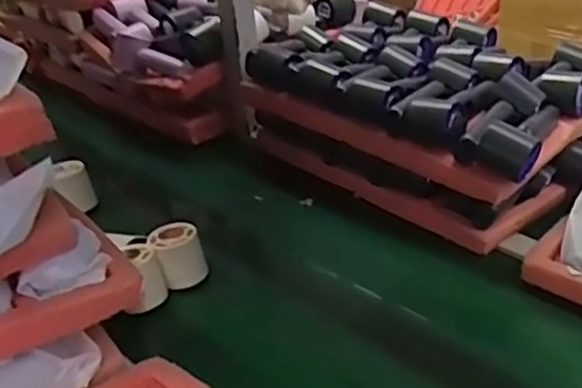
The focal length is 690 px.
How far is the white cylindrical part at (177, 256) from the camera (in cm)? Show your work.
Endpoints: (168, 223), (189, 289)
True size ~ 7.8 cm
Size in pixels = sqrt((189 - 168)**2 + (289 - 223)**2) = 69 px
Depth = focal length * true size / size in pixels = 690 * 7.8 / 69 = 78.0 cm
